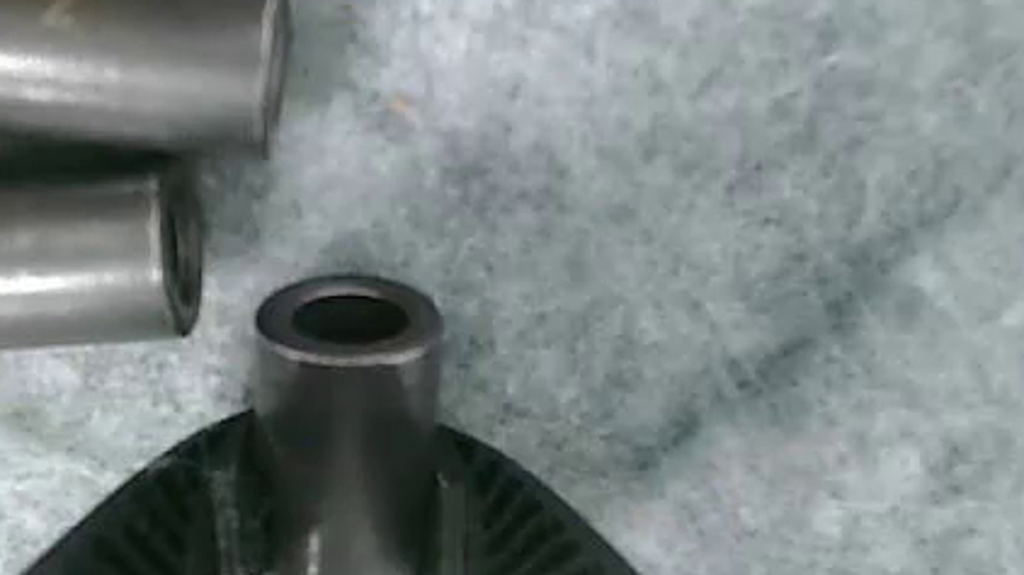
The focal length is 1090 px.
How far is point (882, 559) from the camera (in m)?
0.13
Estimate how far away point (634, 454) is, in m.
0.12
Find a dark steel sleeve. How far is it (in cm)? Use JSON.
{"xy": [350, 420], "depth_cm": 10.0}
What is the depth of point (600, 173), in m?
0.11
